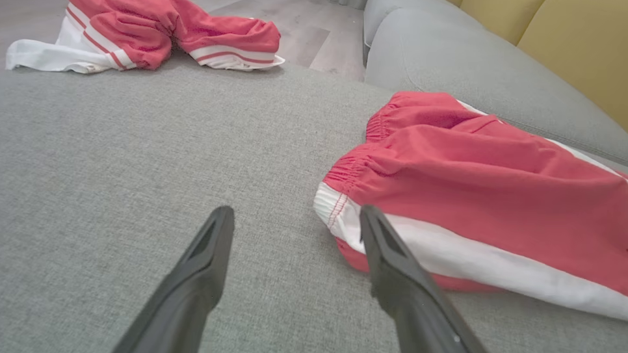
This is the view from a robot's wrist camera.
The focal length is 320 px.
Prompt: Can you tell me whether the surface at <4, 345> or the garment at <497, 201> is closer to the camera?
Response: the surface at <4, 345>

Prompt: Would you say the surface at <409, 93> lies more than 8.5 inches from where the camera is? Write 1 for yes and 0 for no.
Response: 1

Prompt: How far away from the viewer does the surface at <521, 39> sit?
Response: ~58.2 inches

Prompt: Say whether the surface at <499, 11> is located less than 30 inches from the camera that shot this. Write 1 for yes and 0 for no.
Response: 0

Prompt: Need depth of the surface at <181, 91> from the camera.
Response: ~11.2 inches

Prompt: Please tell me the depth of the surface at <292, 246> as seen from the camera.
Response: ~7.0 inches

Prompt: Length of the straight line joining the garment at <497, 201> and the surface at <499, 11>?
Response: ~77.0 inches

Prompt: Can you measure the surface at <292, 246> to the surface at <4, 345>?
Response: ~5.3 inches

